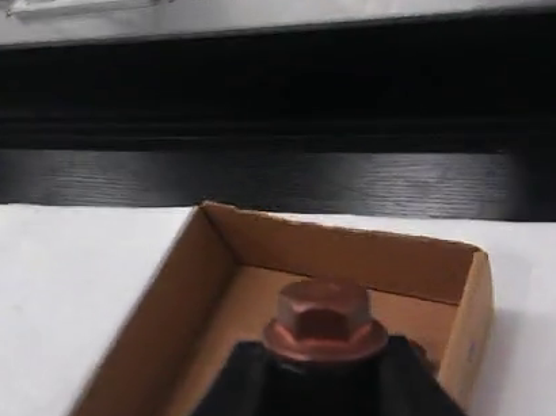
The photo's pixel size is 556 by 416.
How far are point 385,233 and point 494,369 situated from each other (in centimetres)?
7.3

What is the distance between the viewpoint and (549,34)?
343 millimetres

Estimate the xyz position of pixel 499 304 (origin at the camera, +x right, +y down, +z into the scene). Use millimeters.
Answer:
(100, 43, 294)

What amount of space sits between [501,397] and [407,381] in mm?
186

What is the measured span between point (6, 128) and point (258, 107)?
0.630 ft

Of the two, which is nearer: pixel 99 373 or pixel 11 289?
pixel 99 373

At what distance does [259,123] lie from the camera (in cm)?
44.0

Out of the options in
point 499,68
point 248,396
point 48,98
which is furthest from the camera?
point 48,98

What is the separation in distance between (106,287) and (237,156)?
4.35 inches

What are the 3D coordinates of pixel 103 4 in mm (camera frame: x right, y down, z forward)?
(-119, -140, 468)

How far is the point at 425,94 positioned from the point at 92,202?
0.700ft

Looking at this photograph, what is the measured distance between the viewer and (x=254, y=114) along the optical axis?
44.4cm

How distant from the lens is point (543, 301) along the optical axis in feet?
0.947

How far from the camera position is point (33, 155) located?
1.532 feet

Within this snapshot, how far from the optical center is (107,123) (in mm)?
472

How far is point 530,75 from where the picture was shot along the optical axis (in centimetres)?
36.2

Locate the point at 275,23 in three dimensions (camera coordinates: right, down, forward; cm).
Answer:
(-0.1, -11.0, 39.8)

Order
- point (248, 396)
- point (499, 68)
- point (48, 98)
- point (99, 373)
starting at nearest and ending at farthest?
point (248, 396) → point (99, 373) → point (499, 68) → point (48, 98)

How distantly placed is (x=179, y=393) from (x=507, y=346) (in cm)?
14.8

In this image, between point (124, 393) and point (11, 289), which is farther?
point (11, 289)

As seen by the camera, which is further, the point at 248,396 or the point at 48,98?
the point at 48,98

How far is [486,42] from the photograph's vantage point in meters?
0.358

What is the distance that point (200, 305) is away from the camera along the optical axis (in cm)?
32.5
